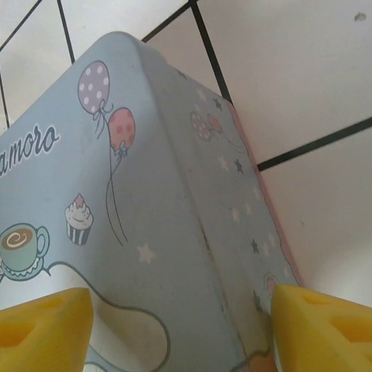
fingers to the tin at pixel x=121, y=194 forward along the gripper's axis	1.2 cm
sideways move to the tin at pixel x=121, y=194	Left: 1.8 cm
